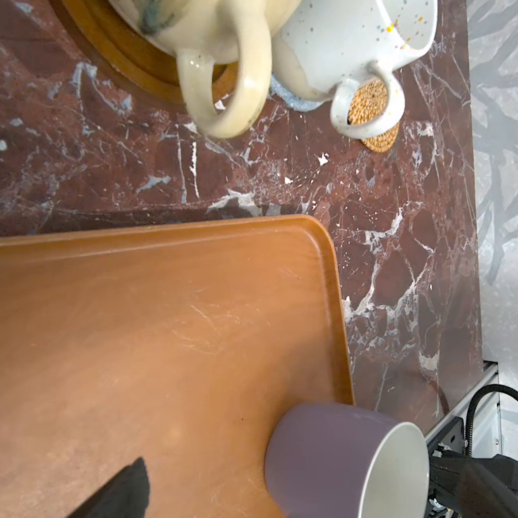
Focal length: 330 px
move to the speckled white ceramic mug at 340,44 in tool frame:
Right: 3 centimeters / up: 12 centimeters / forward: 18 centimeters
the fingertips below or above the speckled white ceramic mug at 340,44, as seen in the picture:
Below
